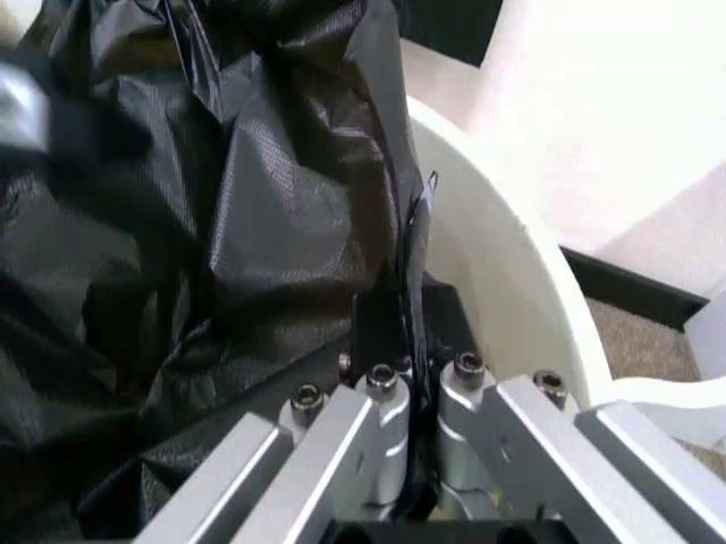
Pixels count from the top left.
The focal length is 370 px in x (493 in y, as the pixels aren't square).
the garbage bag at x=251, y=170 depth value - 0.141 m
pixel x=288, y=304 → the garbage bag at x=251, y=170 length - 0.041 m
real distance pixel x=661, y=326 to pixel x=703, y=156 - 0.262 m
